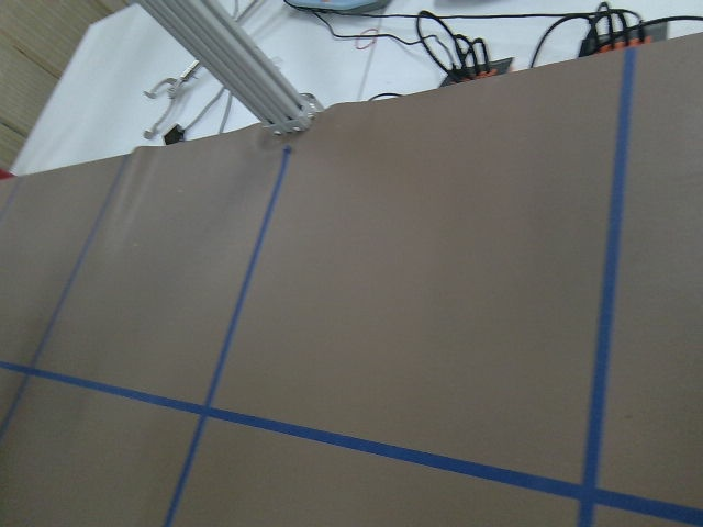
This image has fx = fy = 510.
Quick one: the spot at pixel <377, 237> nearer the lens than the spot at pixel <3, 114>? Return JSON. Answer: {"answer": true}
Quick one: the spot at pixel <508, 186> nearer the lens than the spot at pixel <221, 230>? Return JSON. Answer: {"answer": true}
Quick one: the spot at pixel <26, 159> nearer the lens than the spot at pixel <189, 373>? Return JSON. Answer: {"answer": false}
